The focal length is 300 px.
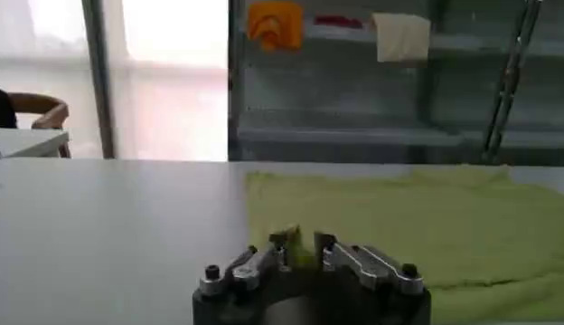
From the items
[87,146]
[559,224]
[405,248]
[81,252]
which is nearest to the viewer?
[81,252]

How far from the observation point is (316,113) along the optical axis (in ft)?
4.716

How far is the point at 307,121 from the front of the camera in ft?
4.130

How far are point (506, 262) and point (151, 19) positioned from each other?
167.4cm

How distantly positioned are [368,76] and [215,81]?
2.540 feet

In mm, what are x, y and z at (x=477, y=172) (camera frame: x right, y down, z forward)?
(367, 19, 553)

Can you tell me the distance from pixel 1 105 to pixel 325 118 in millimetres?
1436

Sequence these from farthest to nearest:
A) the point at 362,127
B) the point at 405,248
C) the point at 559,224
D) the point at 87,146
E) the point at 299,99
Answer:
the point at 87,146 → the point at 299,99 → the point at 362,127 → the point at 559,224 → the point at 405,248

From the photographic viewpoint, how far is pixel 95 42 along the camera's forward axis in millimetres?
1475

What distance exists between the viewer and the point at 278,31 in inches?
38.13

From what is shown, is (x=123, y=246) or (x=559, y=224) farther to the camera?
(x=559, y=224)

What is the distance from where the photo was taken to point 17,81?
4.997ft

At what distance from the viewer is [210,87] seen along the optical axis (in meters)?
1.577

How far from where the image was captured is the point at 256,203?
392mm

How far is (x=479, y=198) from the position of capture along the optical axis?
44.7 centimetres

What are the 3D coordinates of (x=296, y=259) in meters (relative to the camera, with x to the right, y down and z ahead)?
(0.014, 0.093, 0.285)

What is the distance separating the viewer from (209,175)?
478 mm

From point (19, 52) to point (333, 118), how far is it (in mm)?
1576

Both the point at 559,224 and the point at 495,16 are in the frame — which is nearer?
the point at 559,224

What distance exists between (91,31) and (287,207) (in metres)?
1.591

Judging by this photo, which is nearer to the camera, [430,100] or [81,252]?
[81,252]

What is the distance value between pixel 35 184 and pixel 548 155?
7.302 ft

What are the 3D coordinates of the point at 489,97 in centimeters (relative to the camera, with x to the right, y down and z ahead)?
(103.9, -32.6, 147.9)
